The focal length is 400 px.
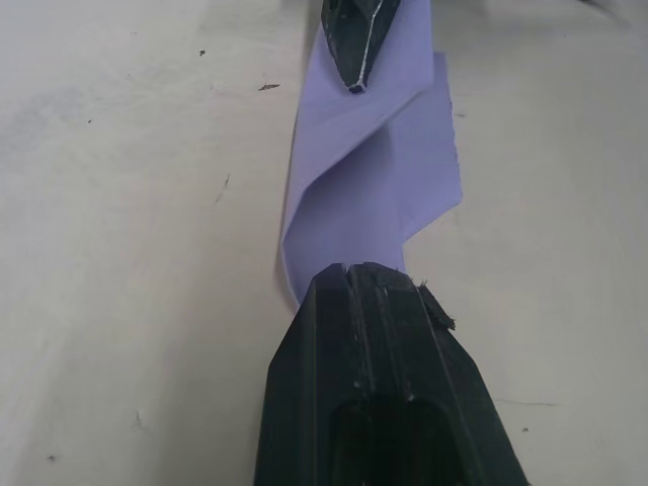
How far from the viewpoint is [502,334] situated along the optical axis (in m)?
0.08

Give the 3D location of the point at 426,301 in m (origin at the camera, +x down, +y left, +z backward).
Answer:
(0.012, -0.020, -0.078)

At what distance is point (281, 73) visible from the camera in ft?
0.41

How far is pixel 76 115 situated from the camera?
11.9 centimetres

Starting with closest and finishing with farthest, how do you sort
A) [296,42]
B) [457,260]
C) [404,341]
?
[404,341] < [457,260] < [296,42]

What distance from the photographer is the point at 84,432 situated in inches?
3.00

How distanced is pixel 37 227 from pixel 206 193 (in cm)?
4.2

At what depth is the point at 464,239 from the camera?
0.10 meters

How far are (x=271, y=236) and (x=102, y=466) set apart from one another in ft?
0.19

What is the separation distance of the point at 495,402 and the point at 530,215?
0.05 m

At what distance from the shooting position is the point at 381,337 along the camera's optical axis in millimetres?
62

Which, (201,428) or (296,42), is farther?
(296,42)

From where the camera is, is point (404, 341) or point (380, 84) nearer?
point (404, 341)

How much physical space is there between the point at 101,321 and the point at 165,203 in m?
0.03

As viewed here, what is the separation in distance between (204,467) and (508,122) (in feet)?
0.38

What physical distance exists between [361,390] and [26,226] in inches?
3.72

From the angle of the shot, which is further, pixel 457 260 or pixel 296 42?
pixel 296 42

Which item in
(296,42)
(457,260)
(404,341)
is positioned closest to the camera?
(404,341)

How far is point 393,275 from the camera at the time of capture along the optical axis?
0.08m

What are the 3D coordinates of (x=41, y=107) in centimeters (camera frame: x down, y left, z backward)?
(-4.1, 8.6, -12.0)

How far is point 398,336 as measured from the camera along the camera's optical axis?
0.06 metres

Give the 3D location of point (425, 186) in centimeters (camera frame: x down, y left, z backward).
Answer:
(-1.5, -2.8, -10.9)

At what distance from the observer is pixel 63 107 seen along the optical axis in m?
0.12
